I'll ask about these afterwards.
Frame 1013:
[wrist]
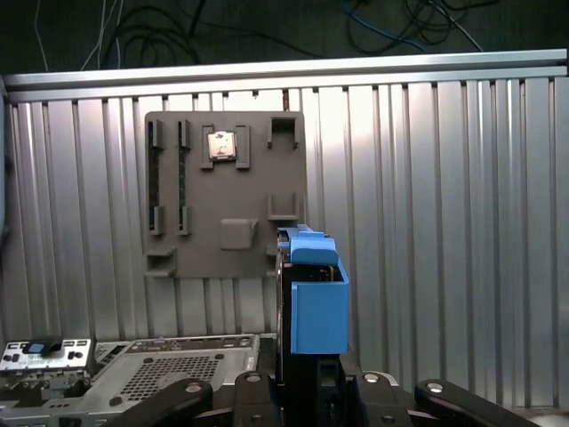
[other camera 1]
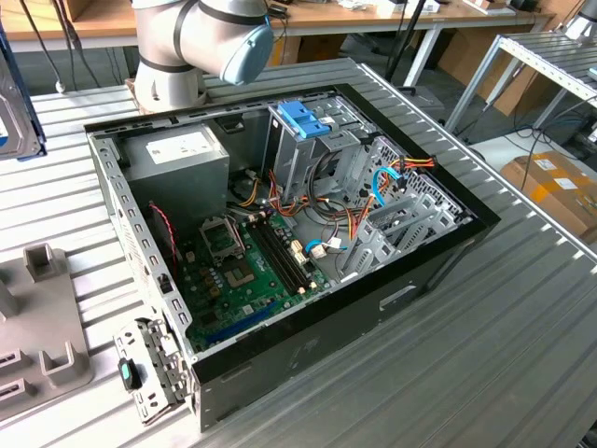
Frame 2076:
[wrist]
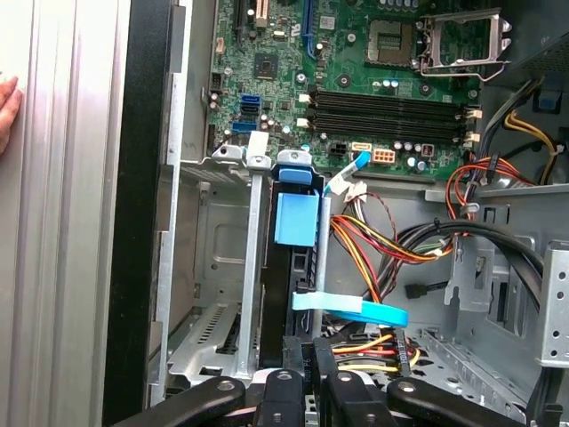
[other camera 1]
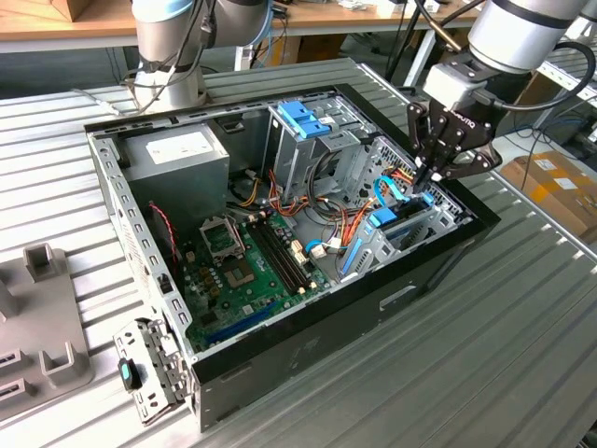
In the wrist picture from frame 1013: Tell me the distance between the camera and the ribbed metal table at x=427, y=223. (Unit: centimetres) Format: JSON {"answer_cm": 47.5}
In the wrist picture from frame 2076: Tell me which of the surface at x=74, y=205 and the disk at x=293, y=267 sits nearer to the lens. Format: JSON {"answer": "disk at x=293, y=267"}
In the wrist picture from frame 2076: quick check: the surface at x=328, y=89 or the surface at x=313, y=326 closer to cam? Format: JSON {"answer": "surface at x=313, y=326"}
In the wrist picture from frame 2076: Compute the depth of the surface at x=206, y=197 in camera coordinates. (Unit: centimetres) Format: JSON {"answer_cm": 33.1}
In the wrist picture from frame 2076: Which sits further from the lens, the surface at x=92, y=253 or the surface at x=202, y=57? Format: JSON {"answer": "surface at x=92, y=253"}
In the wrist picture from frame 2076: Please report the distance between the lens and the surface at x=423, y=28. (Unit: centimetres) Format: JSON {"answer_cm": 31.2}
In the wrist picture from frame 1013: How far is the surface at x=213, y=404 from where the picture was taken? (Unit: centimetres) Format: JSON {"answer_cm": 10.4}
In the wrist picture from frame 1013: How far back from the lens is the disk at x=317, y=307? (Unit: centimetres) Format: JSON {"answer_cm": 11.4}
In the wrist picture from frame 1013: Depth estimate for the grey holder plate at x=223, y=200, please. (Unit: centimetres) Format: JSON {"answer_cm": 46.2}
